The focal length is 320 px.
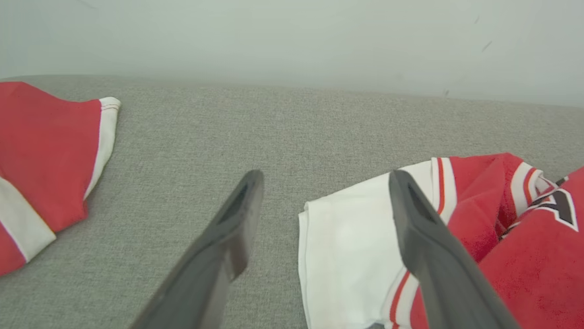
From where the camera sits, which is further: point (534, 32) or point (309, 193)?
point (534, 32)

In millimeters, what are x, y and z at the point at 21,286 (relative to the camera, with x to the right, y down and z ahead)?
(-153, 69, 192)

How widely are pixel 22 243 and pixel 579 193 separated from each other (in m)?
0.318

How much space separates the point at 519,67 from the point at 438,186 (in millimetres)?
336

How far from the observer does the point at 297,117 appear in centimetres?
28.6

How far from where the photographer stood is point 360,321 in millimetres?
173

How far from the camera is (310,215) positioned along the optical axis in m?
0.214

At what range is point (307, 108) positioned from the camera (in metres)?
0.296

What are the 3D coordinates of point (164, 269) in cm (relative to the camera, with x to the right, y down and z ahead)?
(-7.3, 6.1, 19.5)

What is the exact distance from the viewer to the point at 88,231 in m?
0.212

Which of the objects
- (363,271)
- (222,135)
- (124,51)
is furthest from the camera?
(124,51)

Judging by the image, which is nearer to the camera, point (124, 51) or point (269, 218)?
point (269, 218)

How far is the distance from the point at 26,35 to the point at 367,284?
553mm

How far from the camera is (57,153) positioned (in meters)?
0.229

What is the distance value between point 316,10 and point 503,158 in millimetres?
279

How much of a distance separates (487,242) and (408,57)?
1.052ft

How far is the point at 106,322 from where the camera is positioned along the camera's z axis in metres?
0.179

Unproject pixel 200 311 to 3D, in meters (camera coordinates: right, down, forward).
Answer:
(-0.018, 0.029, 0.068)

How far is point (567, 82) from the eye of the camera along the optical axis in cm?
44.2

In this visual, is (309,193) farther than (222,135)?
No

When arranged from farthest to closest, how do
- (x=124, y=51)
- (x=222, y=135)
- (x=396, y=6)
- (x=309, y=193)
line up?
(x=124, y=51), (x=396, y=6), (x=222, y=135), (x=309, y=193)

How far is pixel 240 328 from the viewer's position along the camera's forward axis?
0.572 feet

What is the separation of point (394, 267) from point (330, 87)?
1.116 feet
